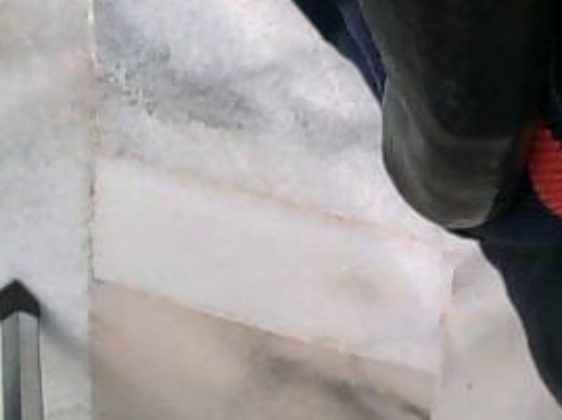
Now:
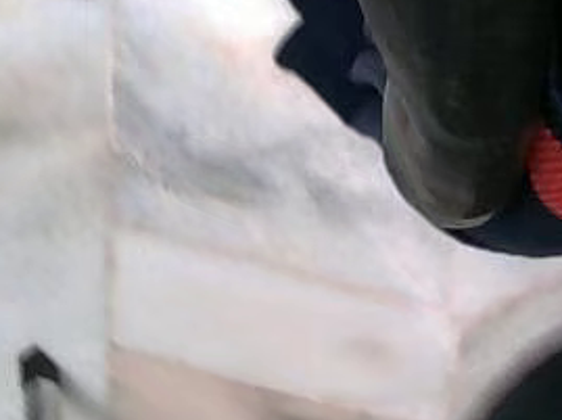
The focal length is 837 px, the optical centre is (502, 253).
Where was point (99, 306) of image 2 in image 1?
[80, 237]
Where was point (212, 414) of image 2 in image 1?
[197, 355]
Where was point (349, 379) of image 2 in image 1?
[339, 318]
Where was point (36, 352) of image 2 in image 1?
[17, 286]
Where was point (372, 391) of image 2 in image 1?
[362, 332]
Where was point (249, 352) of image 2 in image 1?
[235, 288]
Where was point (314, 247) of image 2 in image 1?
[301, 176]
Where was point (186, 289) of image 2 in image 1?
[170, 220]
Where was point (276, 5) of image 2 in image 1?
out of view
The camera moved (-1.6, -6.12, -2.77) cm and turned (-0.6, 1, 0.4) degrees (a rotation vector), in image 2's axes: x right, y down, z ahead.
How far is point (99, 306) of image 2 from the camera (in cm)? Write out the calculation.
In image 1: (80, 237)
Lens distortion: small
Corrected for the turn = (80, 237) rotated by (0.6, -1, -0.4) degrees = (61, 231)
Shift in y = 231 - 306 = -75 px
Pixels from centre = 231 - 253 = -22 px
Depth = (focal length · move down - pixels from centre · move ahead) / shift = (837 · (-6.12) - (-22) · (-2.77)) / (-75) = (-5122.44 - 60.94) / (-75) = -5183.38 / (-75) = 69.1 cm
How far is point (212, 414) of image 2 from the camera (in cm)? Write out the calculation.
In image 1: (197, 355)
Lens distortion: small
Corrected for the turn = (197, 355) rotated by (0.6, -1, -0.4) degrees = (181, 349)
Shift in y = 349 - 414 = -65 px
Pixels from centre = 349 - 253 = 96 px
Depth = (focal length · move down - pixels from centre · move ahead) / shift = (837 · (-6.12) - 96 · (-2.77)) / (-65) = (-5122.44 - (-265.92)) / (-65) = -4856.52 / (-65) = 74.7 cm
